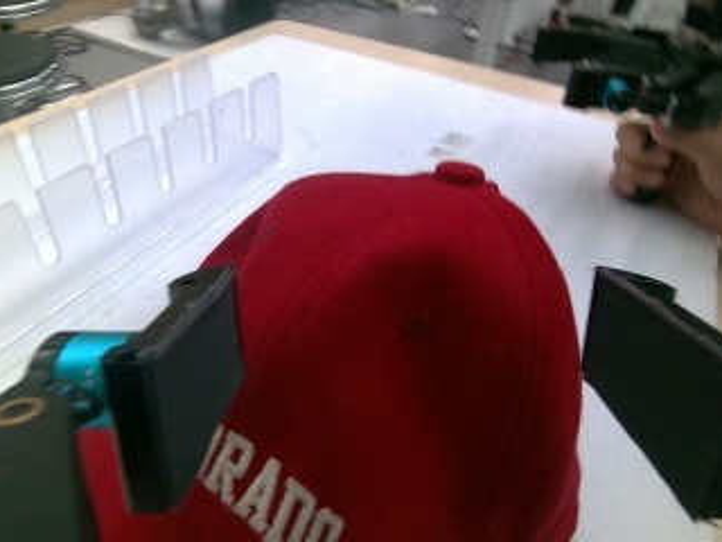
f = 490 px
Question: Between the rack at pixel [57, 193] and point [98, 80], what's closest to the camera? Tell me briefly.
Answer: Going with the rack at pixel [57, 193].

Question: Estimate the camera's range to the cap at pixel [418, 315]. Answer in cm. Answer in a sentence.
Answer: The depth is 13.0 cm.

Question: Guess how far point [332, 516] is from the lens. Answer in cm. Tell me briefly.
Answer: Depth: 13.2 cm.

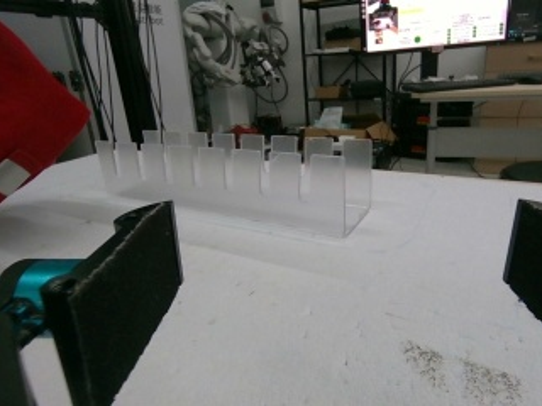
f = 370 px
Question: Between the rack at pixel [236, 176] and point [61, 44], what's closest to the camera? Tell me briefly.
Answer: Going with the rack at pixel [236, 176].

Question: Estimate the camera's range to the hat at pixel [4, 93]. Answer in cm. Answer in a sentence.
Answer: The depth is 29.7 cm.

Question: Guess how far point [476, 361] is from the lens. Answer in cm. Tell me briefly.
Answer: Depth: 16.2 cm.

